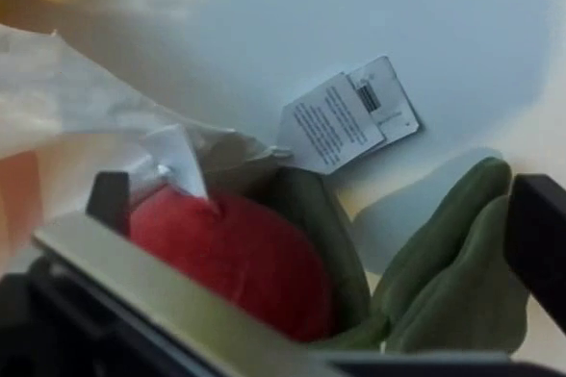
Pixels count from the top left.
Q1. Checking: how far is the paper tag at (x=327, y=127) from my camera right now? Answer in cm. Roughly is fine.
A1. 27

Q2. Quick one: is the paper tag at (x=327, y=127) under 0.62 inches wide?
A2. No

